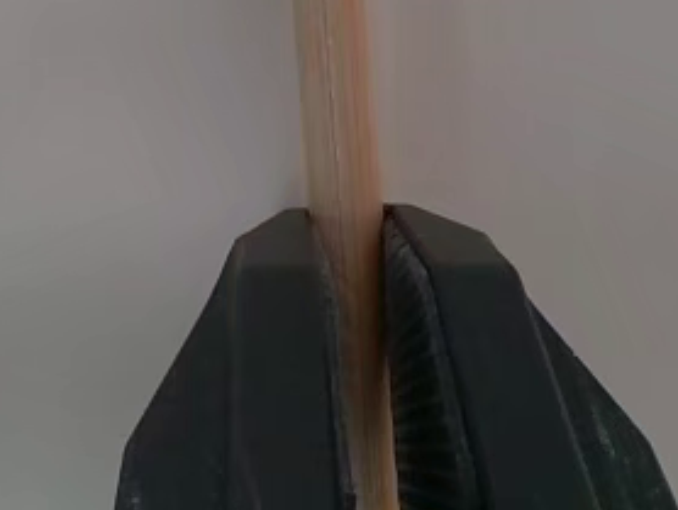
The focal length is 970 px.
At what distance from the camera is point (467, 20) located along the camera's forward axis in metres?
0.123

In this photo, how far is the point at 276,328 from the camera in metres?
0.073

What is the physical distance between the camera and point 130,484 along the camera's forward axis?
6.5cm

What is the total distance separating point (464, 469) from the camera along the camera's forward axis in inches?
2.60

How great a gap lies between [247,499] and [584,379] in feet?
0.087

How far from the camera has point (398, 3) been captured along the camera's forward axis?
121mm

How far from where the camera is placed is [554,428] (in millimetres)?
69

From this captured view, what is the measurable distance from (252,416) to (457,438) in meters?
0.014

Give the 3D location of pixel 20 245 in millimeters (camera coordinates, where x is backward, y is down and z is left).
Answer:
(-115, -1, 39)

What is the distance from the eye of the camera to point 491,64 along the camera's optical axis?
12.3 cm

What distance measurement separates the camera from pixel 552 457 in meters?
0.067

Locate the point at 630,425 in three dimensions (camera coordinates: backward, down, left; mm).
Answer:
(-71, 12, -20)

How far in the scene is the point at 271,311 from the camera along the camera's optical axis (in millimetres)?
74

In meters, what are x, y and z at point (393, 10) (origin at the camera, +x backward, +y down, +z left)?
(-0.121, -0.031, -0.007)
